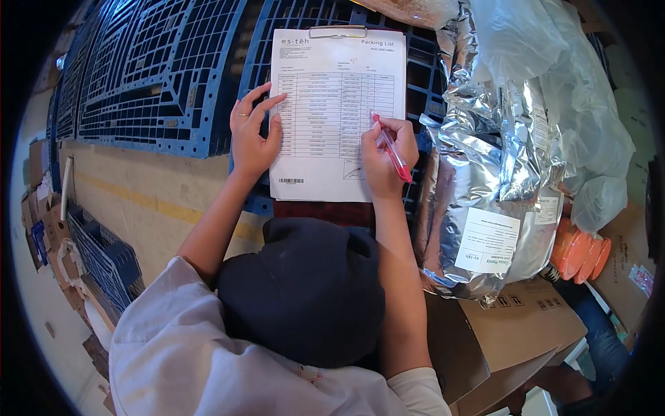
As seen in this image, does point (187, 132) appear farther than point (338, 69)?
Yes

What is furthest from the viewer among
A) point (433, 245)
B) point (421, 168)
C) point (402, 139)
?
point (421, 168)

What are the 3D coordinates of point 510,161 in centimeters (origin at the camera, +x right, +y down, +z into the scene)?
(22.2, -6.1, 19.9)

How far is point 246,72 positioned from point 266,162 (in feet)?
0.579

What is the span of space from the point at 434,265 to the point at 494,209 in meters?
0.118

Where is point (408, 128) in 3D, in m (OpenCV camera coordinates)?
(0.095, -0.106, 0.255)

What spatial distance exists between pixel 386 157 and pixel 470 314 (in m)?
0.365

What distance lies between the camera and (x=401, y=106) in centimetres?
29.5

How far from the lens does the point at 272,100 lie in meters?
0.278

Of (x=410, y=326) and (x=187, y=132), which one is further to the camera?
(x=187, y=132)

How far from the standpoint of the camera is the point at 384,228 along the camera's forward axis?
30.4cm

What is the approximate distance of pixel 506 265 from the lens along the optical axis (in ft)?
0.746

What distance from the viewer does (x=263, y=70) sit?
0.293 meters

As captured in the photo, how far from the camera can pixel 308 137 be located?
1.059 ft

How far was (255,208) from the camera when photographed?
0.378 m

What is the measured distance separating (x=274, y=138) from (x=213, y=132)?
15.7 cm

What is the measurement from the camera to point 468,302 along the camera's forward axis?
0.381m

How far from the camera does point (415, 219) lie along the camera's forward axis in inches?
13.60

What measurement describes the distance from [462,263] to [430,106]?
0.806 feet

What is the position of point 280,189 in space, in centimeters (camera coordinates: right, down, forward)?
(-9.3, -3.4, 35.0)

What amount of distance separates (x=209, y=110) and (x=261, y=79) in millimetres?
121

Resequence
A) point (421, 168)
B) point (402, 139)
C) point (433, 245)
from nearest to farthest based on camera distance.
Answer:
point (402, 139), point (433, 245), point (421, 168)

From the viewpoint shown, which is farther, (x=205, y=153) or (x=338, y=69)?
(x=205, y=153)
